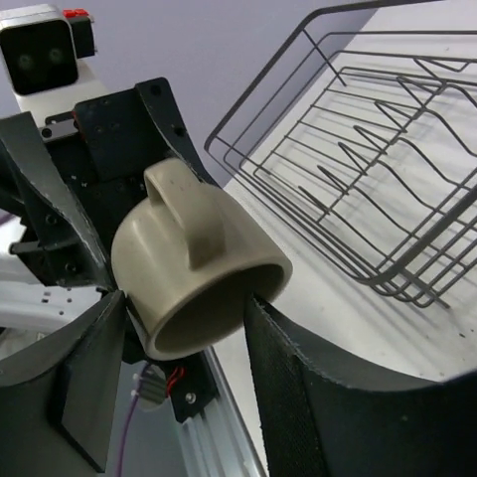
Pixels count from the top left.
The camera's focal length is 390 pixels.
Which side edge of the frame is the rack at 374,161 closest to: right or left?
right
Of the right or left border of the picture, which does the rack at 374,161 sit away from?
left
